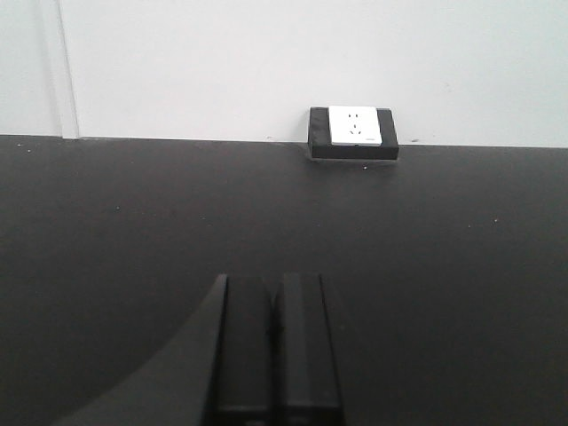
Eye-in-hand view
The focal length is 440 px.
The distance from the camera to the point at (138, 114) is 79.8 centimeters.
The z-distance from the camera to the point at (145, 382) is 7.4 centimeters.
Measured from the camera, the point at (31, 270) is 42.4 centimeters away.
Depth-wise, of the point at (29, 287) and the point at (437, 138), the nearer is the point at (29, 287).
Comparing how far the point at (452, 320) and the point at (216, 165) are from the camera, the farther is the point at (216, 165).
